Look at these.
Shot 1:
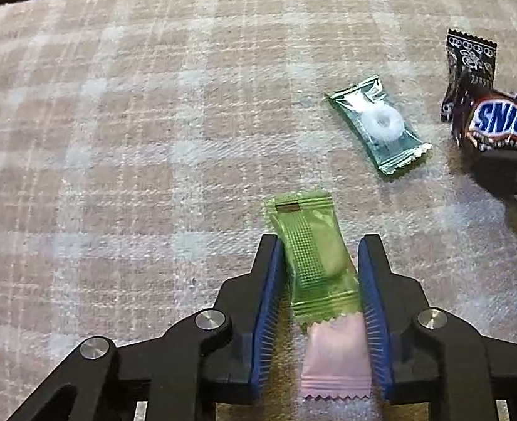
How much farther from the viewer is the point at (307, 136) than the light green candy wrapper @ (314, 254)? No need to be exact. 1 inch
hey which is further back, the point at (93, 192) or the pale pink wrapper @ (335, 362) the point at (93, 192)
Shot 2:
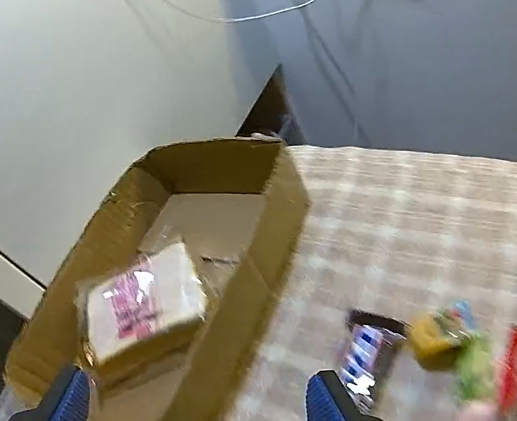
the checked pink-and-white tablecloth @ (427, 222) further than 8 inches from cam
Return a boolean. true
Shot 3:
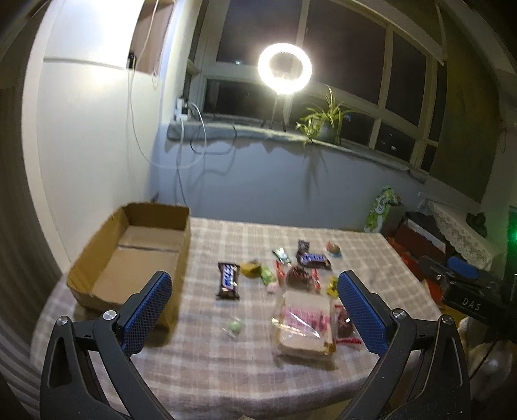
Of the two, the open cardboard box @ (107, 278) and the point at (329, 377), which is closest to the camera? the point at (329, 377)
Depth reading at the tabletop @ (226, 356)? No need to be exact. 8 inches
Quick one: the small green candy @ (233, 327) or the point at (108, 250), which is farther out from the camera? the point at (108, 250)
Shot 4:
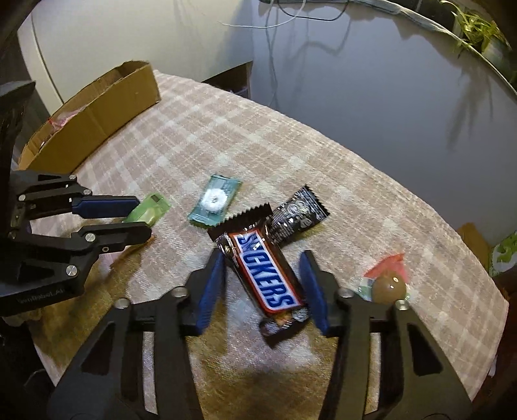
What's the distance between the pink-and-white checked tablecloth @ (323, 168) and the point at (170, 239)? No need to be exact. 5 inches
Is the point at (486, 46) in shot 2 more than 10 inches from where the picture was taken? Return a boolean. true
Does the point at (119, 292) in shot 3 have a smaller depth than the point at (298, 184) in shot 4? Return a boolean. false
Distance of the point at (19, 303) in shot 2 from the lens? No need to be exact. 15 inches
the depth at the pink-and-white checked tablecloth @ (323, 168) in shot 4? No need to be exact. 6 inches
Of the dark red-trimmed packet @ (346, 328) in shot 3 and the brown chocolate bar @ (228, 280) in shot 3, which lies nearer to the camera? the dark red-trimmed packet
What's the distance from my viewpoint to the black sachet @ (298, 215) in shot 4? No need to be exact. 5 inches
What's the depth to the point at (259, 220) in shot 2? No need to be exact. 11 inches
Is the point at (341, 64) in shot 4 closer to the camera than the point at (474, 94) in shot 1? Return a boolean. false
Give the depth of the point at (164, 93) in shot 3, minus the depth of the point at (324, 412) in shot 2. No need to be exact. 23 inches
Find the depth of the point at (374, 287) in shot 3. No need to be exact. 14 inches
